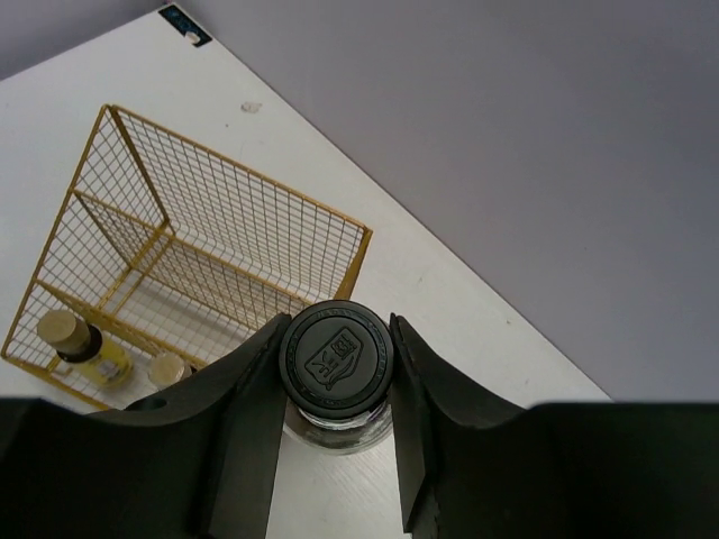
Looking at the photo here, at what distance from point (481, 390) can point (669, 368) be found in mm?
517

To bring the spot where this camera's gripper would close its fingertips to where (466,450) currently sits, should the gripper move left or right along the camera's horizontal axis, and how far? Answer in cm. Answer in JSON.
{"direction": "right", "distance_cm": 1.7}

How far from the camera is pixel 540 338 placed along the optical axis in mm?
602

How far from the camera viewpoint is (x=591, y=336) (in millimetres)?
540

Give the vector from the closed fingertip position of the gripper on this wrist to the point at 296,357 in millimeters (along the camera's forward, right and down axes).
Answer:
(-31, -11, 5)

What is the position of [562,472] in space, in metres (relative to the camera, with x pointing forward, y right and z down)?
(0.032, 0.015, 0.014)

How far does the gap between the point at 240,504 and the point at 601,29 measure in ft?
1.283

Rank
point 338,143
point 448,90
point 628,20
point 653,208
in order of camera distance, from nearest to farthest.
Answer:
1. point 628,20
2. point 653,208
3. point 448,90
4. point 338,143

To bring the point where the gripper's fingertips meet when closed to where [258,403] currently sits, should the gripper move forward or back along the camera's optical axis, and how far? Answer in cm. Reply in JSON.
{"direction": "back", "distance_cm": 5.4}

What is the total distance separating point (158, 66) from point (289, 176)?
295mm

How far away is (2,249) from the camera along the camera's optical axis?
1.811ft

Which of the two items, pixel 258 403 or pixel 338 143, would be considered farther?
pixel 338 143

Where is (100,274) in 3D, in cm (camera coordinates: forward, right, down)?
(55.7, -33.1, -0.2)

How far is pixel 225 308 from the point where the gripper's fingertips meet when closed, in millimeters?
439

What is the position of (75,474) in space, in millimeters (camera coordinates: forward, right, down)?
(40, -26, 18)

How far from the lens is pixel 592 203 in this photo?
42.4cm

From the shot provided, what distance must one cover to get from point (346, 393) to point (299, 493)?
1.428 ft

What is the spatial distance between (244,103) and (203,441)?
717 millimetres

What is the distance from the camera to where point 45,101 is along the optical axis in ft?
2.131

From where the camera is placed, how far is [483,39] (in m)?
0.399

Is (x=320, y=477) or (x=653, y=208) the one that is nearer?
(x=653, y=208)

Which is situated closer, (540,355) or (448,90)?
(448,90)

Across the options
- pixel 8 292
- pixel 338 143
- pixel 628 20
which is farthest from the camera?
pixel 338 143

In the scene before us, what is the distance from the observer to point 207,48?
0.731 meters

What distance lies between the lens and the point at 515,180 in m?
0.475

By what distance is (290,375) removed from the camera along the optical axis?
11.6cm

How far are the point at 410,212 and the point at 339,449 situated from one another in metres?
0.539
